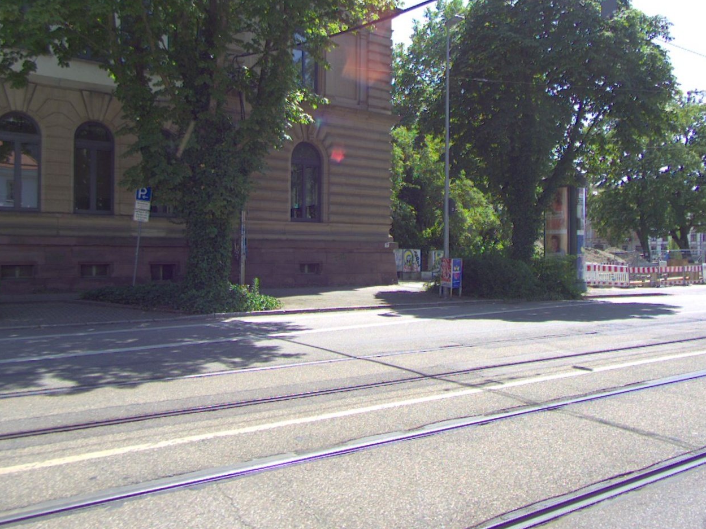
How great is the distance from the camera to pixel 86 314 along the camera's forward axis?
41.7 ft

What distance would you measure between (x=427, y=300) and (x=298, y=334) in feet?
25.3

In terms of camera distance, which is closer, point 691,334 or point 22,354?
point 22,354

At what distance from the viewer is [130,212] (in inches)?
711

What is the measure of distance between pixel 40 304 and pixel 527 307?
1345 cm

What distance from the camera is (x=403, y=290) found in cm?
2059

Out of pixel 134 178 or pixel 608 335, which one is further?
pixel 134 178

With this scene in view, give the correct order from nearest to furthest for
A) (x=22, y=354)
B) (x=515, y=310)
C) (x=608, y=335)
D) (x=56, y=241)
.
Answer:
(x=22, y=354)
(x=608, y=335)
(x=515, y=310)
(x=56, y=241)

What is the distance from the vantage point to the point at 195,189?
13.7m

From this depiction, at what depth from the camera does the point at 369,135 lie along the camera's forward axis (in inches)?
919

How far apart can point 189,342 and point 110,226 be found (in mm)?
10207

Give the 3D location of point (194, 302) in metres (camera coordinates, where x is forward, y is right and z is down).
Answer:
(12.90, -3.74, 0.87)

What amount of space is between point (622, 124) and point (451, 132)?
662cm

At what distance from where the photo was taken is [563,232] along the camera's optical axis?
22.4 metres

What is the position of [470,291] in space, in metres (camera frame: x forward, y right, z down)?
(19.53, 3.96, 0.88)

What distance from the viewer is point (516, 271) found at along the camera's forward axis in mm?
19464

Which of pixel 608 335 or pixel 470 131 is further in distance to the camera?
pixel 470 131

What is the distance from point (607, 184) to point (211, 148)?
223 ft

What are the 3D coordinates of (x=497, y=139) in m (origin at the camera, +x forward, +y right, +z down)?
(18.89, 4.77, -4.01)

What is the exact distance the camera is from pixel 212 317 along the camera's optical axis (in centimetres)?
1279

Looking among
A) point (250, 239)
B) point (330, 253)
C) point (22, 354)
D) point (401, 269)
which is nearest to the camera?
point (22, 354)

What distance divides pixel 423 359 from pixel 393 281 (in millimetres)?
15993

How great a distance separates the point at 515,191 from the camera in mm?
20515
